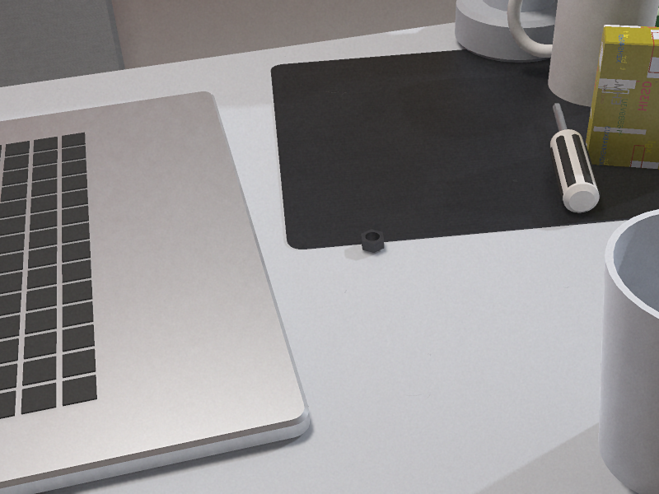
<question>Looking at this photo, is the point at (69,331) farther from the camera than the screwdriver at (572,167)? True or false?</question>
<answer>false</answer>
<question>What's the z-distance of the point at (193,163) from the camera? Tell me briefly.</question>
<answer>Looking through the camera, the point at (193,163) is about 586 mm away.</answer>
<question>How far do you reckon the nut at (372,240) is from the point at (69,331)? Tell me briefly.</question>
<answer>The real-world distance between the nut at (372,240) and the point at (69,331) is approximately 181 mm.</answer>
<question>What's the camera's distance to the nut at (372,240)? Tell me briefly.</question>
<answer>From the lens, the nut at (372,240) is about 527 mm away.</answer>
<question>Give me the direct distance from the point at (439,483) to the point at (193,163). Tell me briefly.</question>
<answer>The distance of the point at (439,483) from the point at (193,163) is about 290 mm.</answer>
